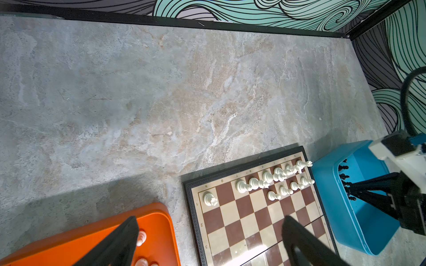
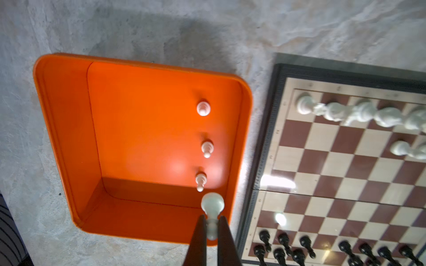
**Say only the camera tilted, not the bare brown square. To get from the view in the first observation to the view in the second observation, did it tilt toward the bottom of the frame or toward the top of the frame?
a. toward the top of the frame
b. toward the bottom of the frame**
b

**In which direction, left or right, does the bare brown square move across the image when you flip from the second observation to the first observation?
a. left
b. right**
a

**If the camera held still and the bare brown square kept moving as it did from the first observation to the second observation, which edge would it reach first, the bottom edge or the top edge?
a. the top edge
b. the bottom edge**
a

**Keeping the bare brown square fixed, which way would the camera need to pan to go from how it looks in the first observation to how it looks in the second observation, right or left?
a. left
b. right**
a

